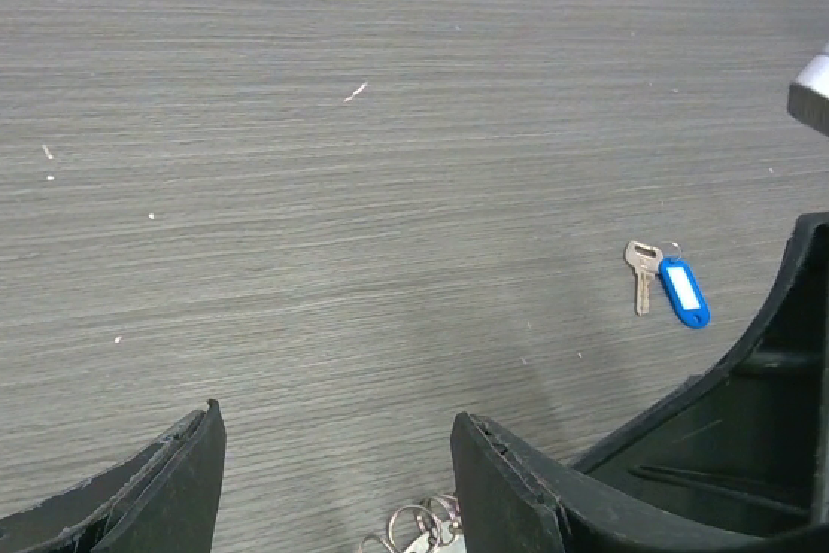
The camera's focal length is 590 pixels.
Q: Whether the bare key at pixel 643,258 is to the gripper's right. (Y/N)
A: Y
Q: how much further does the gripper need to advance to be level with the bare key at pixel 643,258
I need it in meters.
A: 0.192 meters from the fingertips.
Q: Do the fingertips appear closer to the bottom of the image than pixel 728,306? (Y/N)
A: Y.
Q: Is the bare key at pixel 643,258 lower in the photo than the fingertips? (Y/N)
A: N.
